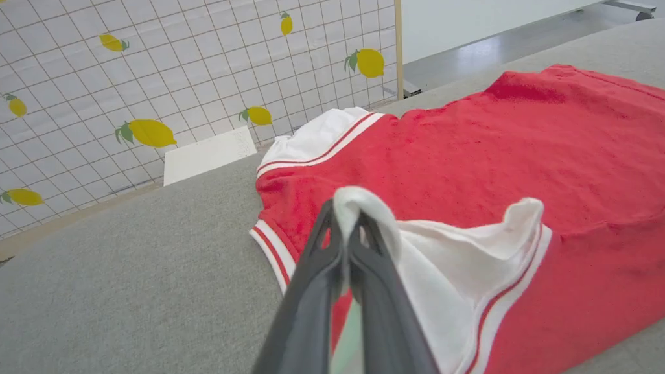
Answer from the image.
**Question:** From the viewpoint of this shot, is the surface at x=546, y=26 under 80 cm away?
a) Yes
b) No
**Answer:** b

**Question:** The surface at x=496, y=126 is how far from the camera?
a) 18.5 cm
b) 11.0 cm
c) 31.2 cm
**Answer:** c

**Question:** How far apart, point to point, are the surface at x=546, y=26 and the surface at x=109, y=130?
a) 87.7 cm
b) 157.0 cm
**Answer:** b

